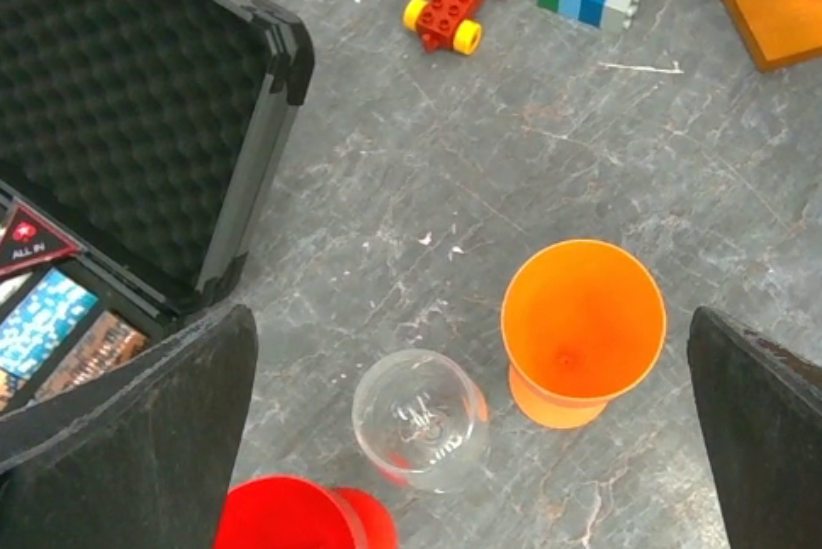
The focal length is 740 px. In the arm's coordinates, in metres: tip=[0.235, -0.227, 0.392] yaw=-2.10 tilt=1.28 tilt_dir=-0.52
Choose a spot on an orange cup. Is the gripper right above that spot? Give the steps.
Orange cup: pixel (581, 318)
Spot straight below the gripper: (496, 479)
Error right in the image ≈ 0.053 m
Error up in the image ≈ 0.084 m
Image right, in the arm's axes = (cos(yaw), sin(yaw)) = (cos(-2.10), sin(-2.10)) = (-0.505, -0.863)
Image up, in the arm's axes = (-sin(yaw), cos(yaw)) = (0.863, -0.505)
Move = error right * image right + error up * image up = 0.053 * (-0.505, -0.863) + 0.084 * (0.863, -0.505) = (0.046, -0.088) m
Target = tip + move = (0.235, -0.227) + (0.046, -0.088) = (0.281, -0.315) m
Length of the move = sqrt(0.046^2 + (-0.088)^2) = 0.099 m
Lined up (within 0.02 m)? 0.099 >= 0.02, so no
